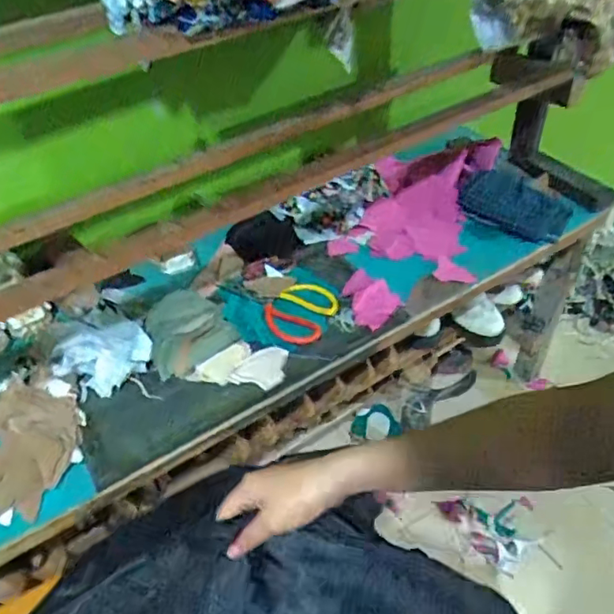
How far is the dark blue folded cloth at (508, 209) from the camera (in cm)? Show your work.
Endpoints: (466, 180), (565, 228)
Physical size ≈ 21.3 cm
Size in the image = √((565 − 466)² + (228 − 180)²) = 110 px
Focal length ≈ 550 px
Depth = focal length × physical size / size in the image = 550 × 21.3 / 110 = 106.5 cm
